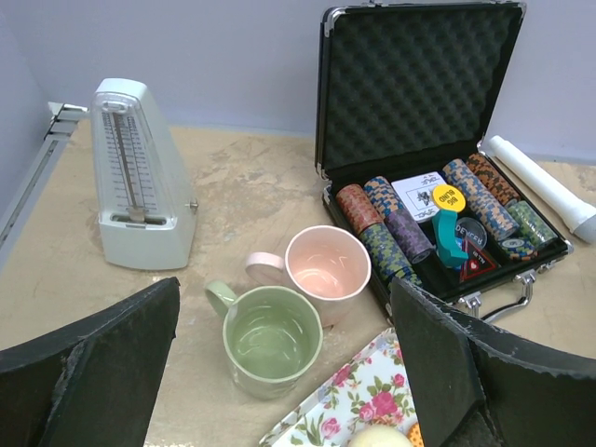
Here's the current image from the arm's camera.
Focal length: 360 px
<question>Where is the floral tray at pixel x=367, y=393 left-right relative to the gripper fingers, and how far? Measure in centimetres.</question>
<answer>Right: 7.5 centimetres.</answer>
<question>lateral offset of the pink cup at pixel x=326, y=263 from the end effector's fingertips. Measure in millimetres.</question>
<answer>Right: 36 millimetres.</answer>
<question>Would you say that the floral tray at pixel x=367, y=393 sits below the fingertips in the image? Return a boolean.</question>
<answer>True.</answer>
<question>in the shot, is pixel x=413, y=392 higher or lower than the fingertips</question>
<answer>Lower.</answer>
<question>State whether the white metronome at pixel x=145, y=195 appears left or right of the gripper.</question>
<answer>Left.</answer>
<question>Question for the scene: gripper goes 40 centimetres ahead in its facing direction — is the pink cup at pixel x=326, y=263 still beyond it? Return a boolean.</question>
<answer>False</answer>
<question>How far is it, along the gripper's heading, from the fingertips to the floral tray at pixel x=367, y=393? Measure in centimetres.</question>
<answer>Around 4.1 centimetres.</answer>
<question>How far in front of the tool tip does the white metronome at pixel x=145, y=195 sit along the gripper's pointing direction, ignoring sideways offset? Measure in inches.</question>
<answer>Around 7.4 inches.</answer>
